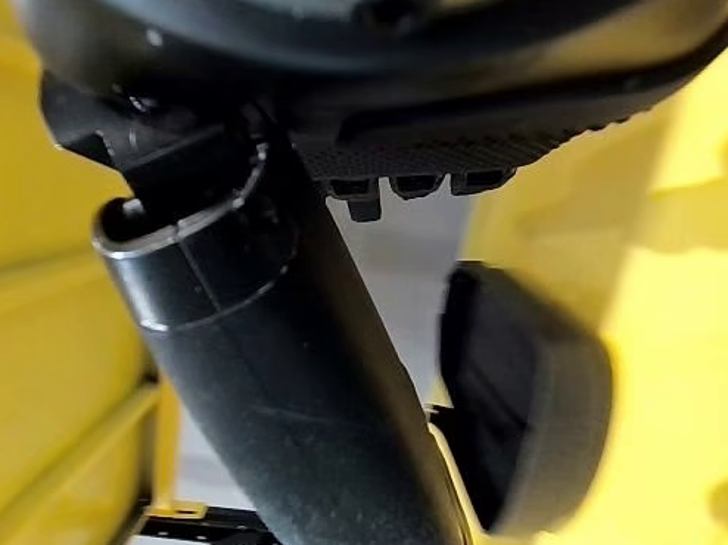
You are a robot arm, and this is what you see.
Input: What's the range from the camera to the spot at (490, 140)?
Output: 2.8 inches
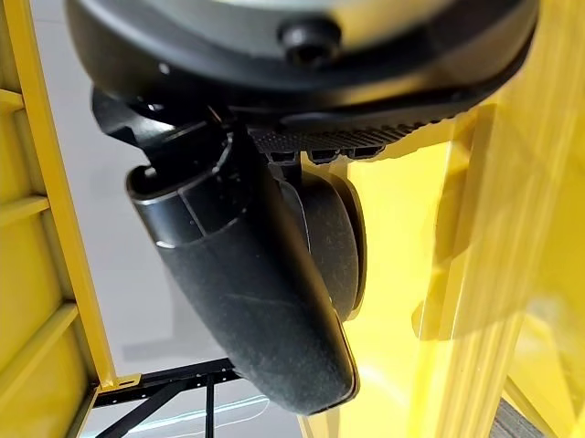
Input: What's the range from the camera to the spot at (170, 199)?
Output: 2.1 inches
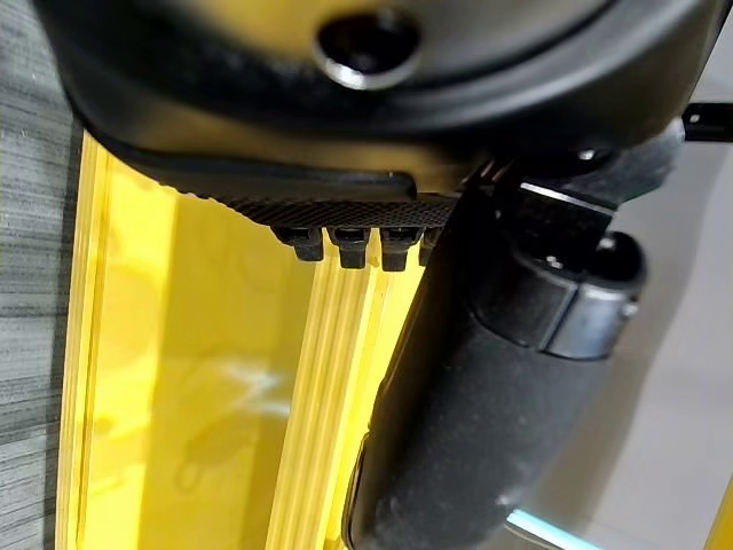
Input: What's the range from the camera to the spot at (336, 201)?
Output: 3.0 inches
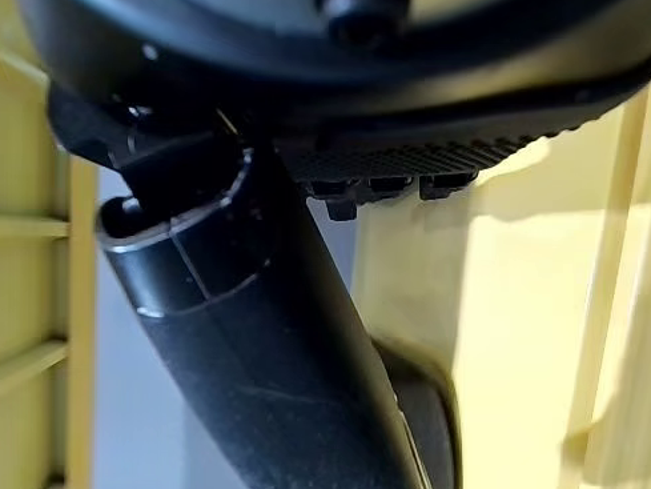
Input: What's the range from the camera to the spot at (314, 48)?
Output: 1.9 inches
